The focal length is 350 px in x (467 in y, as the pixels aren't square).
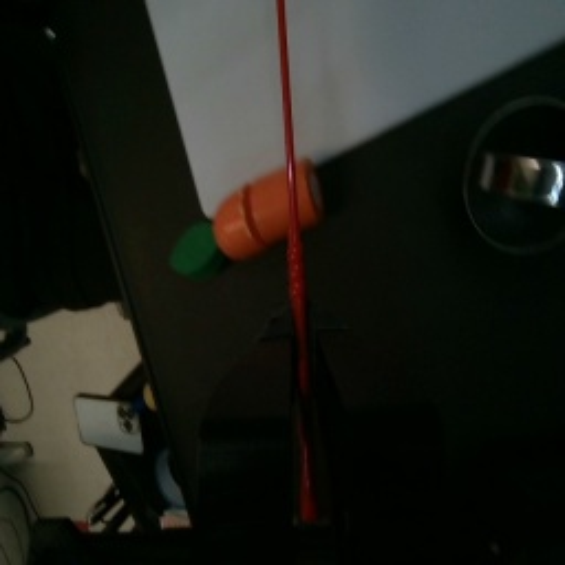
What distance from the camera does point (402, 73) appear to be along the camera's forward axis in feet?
0.669

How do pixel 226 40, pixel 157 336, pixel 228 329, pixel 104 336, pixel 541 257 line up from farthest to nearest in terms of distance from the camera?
1. pixel 104 336
2. pixel 157 336
3. pixel 228 329
4. pixel 226 40
5. pixel 541 257

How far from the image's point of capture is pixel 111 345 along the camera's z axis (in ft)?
4.492

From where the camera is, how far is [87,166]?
310mm

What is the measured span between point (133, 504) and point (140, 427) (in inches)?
6.81

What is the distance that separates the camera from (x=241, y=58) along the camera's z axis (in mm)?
241

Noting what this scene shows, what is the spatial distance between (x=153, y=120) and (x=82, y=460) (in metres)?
1.696

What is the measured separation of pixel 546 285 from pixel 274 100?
0.188m

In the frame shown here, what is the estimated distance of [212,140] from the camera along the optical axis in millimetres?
261

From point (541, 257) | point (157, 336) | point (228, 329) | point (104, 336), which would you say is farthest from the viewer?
point (104, 336)

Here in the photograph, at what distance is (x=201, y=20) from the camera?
24.8 centimetres

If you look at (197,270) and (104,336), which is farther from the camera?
(104,336)

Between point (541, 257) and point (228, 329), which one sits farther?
point (228, 329)

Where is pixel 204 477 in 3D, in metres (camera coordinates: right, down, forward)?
(-0.016, 0.030, 0.070)

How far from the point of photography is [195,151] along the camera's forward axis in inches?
10.58

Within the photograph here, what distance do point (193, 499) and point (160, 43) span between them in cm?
31.2

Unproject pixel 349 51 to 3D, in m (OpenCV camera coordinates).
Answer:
(0.040, -0.108, 0.213)

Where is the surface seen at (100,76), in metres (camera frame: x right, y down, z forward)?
(-0.158, -0.133, 0.292)

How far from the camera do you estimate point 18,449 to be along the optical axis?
1721 mm

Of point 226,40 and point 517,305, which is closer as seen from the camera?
point 517,305

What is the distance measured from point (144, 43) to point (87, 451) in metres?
1.664

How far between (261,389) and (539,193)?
0.135 metres

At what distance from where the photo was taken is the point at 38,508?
70.69 inches
